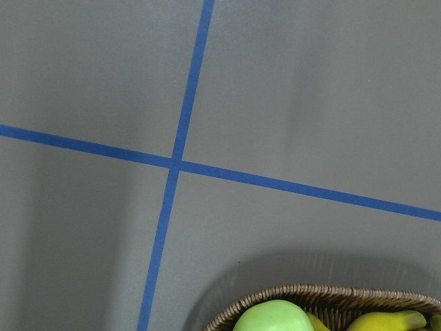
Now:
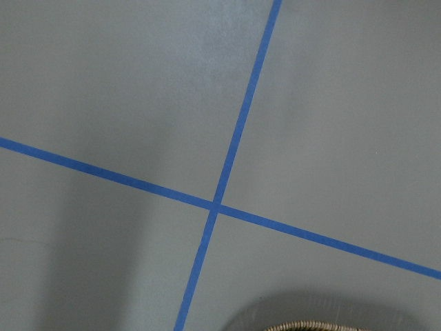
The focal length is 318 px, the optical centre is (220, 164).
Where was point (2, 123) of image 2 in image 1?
out of view
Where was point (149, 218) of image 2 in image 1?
[97, 185]
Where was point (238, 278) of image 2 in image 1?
[211, 243]
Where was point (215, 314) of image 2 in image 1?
[188, 285]
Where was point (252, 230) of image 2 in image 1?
[222, 187]
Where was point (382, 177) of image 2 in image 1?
[377, 109]
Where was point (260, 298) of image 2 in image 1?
[239, 262]
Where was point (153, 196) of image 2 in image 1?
[98, 159]
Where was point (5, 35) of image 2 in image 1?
out of view
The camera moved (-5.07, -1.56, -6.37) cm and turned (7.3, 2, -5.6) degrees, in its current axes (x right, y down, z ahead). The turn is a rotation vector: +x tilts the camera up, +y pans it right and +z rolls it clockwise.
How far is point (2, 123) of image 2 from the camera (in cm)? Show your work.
In image 1: out of view, so can't triangulate
Depth by eye ≈ 34.3 cm
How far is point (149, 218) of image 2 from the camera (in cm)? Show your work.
In image 1: (97, 185)
Lens distortion: small
Without the rotation = (97, 185) rotated by (-7.3, -2, 5.6) degrees = (79, 214)
Disparity in x = 79 - 149 = -70 px
Pixels from centre = 79 - 220 = -141 px
Depth = (focal length * move right - pixels from centre * move ahead) / disparity = (318 * (-5.07) - (-141) * (-6.37)) / (-70) = (-1612.26 - 898.17) / (-70) = -2510.43 / (-70) = 35.9 cm
